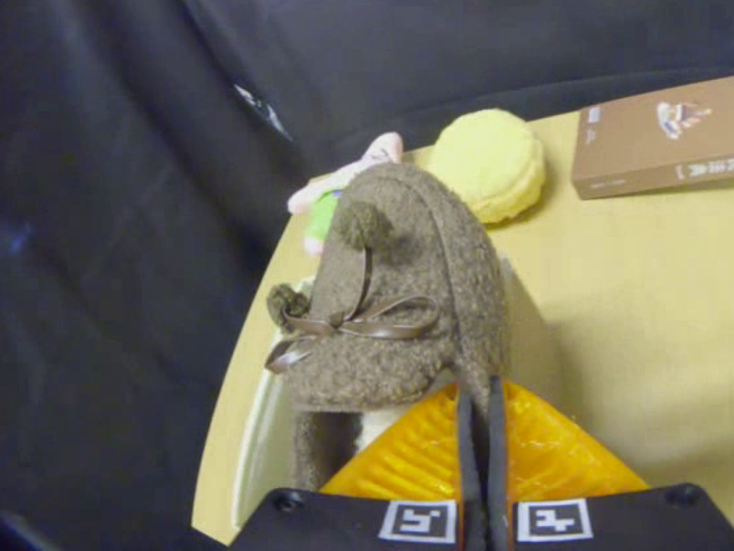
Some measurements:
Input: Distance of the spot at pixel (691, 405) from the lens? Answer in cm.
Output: 28.4 cm.
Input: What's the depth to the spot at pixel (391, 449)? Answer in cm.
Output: 10.9 cm.
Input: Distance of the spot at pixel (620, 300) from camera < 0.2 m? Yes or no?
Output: No.
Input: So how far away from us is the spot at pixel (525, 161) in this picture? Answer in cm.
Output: 44.6 cm.
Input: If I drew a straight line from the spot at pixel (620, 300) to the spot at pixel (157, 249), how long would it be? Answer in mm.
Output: 734 mm.
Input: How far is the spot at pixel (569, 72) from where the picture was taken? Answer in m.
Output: 0.632 m.
